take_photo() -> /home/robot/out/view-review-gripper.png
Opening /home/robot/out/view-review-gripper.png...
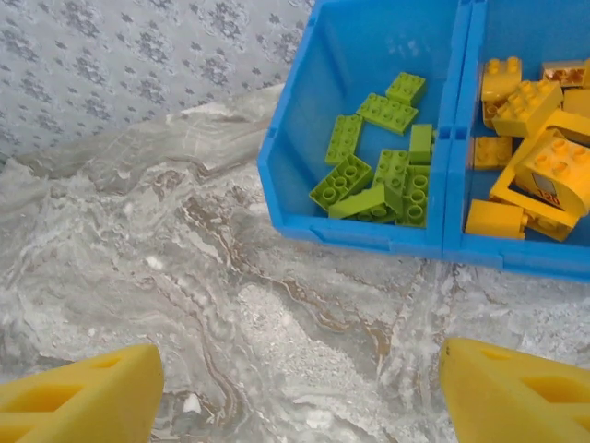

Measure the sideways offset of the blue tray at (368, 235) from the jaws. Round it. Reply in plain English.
In the left-right direction, the blue tray at (368, 235) is displaced from the claw by 6 centimetres to the right.
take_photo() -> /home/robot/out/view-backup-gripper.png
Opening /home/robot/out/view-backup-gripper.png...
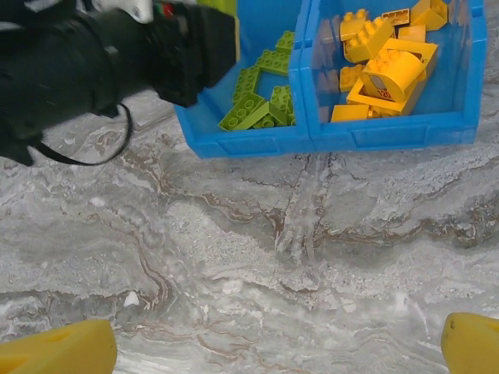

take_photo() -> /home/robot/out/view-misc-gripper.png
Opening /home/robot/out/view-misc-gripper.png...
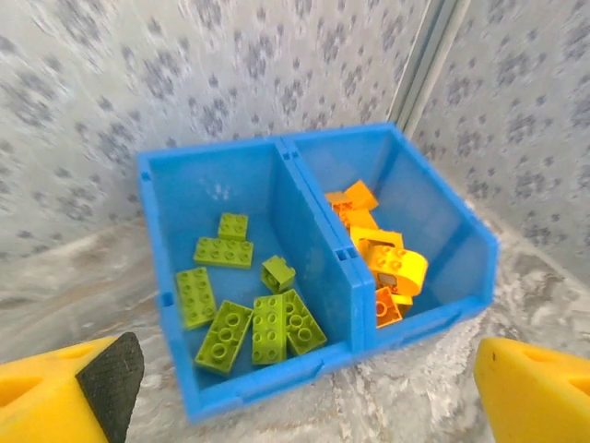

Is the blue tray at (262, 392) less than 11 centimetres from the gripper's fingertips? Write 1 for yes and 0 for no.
0
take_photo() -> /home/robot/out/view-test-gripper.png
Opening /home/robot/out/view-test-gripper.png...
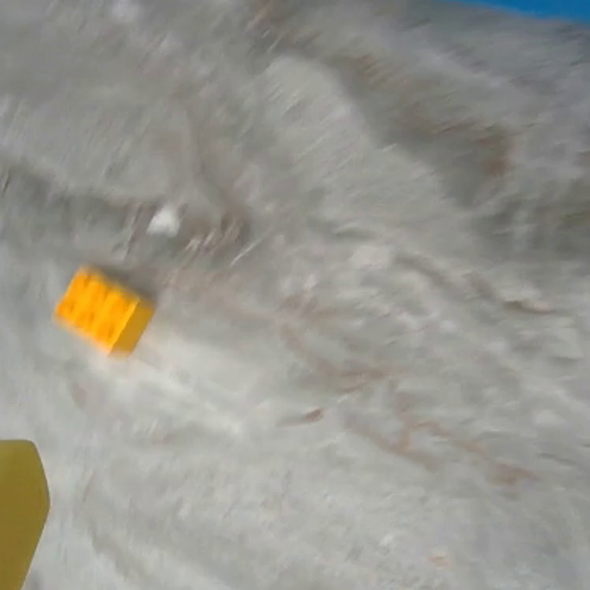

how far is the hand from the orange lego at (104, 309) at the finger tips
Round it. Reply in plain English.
The orange lego at (104, 309) sits 29 centimetres from the gripper's fingertips.
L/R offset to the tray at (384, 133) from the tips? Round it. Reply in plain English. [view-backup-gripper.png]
The arm's lateral step to align the jaws with the tray at (384, 133) is 11 centimetres to the right.
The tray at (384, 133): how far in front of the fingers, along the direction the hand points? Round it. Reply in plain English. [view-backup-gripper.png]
The forward distance from the fingertips along the approach axis to the tray at (384, 133) is 25 centimetres.
